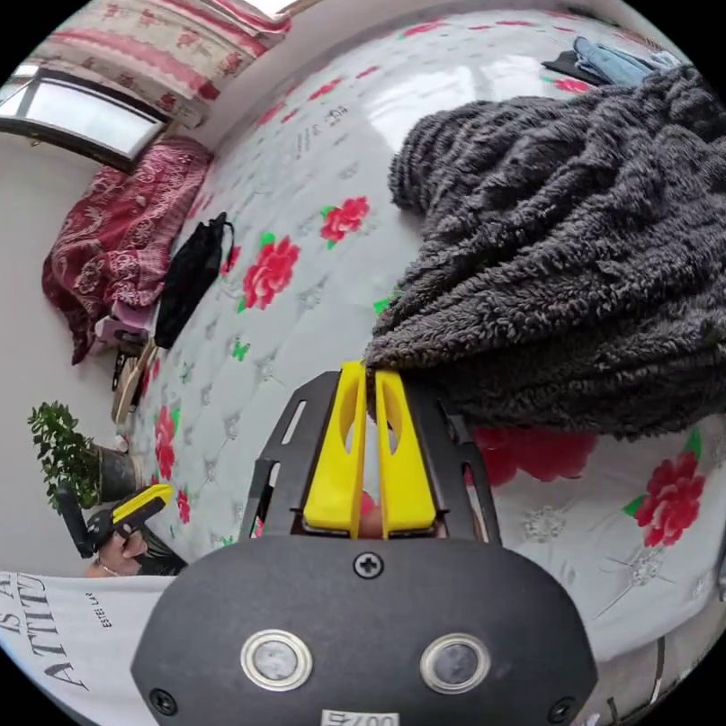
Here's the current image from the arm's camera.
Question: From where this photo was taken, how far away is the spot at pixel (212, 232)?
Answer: 57.9 cm

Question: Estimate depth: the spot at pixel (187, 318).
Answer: 59.7 cm

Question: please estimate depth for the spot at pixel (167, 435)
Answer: 55.7 cm

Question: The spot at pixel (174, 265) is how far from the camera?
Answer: 64.5 cm

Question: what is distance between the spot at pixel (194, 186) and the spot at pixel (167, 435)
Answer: 125.7 cm

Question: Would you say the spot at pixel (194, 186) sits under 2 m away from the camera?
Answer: yes

